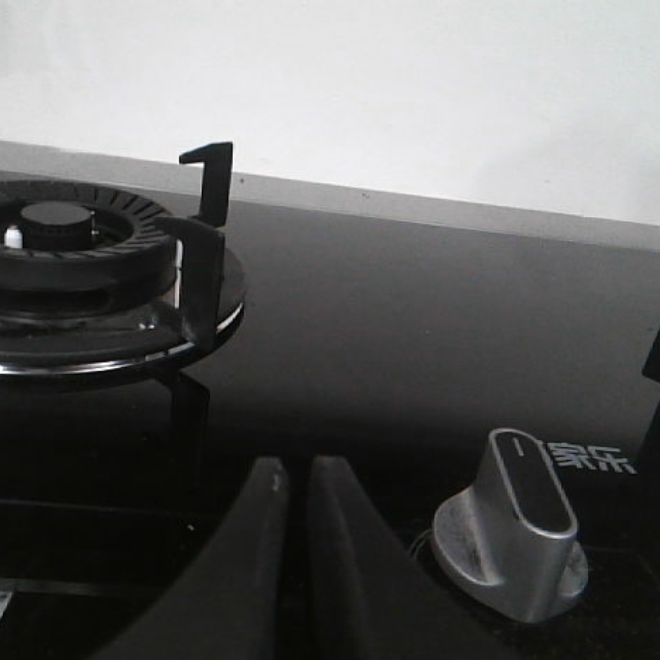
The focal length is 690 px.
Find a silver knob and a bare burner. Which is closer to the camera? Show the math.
Silver knob: at (514, 522), depth ≈ 17.3 cm
Bare burner: at (48, 247), depth ≈ 30.4 cm
Compare the depths: 17.3 < 30.4
Closer to the camera: silver knob
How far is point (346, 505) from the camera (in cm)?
8.9
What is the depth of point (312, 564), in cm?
9.5
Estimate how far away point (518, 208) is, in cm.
60.1
